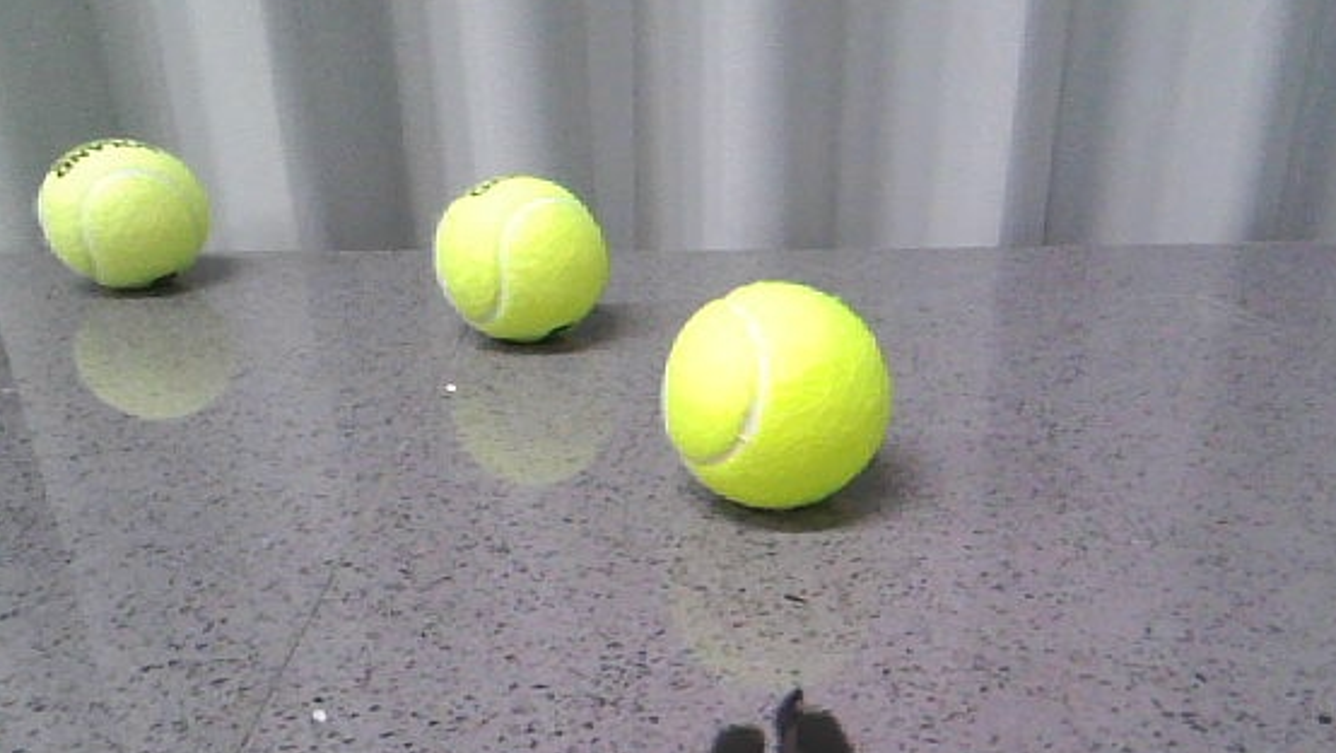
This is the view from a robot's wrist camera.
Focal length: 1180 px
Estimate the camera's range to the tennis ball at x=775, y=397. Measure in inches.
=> 13 in.
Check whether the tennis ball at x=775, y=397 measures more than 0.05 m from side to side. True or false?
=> True.
